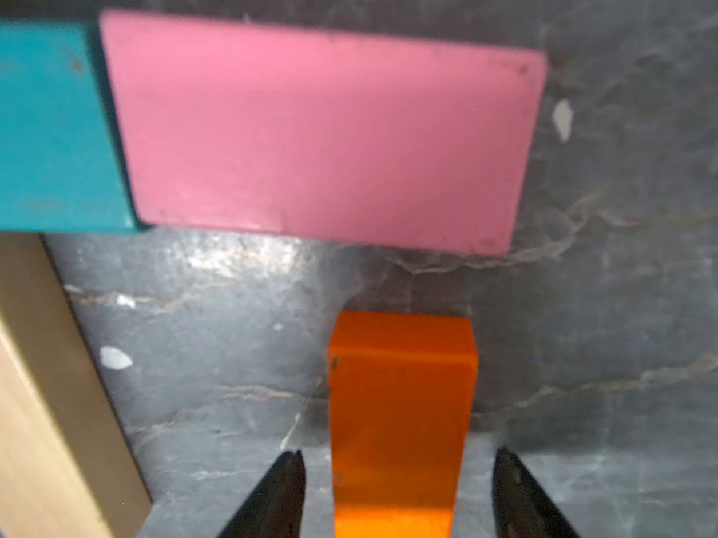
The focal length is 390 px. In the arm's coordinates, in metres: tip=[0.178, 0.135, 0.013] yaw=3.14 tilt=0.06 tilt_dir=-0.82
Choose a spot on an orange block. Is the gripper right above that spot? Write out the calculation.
Orange block: at (400, 394)
Going straight down, the gripper lands at: (410, 469)
Offset right in the picture ≈ -0.002 m
Offset up in the picture ≈ 0.029 m
Picture right, in the arm's axes = (cos(yaw), sin(yaw)) = (cos(3.14), sin(3.14)) = (-1.000, 0.002)
Picture up, in the arm's axes = (-sin(yaw), cos(yaw)) = (-0.002, -1.000)
Move = offset right × picture right + offset up × picture up = -0.002 × (-1.000, 0.002) + 0.029 × (-0.002, -1.000) = (0.002, -0.029) m
Goal = tip + move = (0.178, 0.135) + (0.002, -0.029) = (0.180, 0.106) m
Length of the move = √(0.002² + (-0.029)²) = 0.029 m
Lined up (within 0.02 m)? 0.029 ≥ 0.02, so no
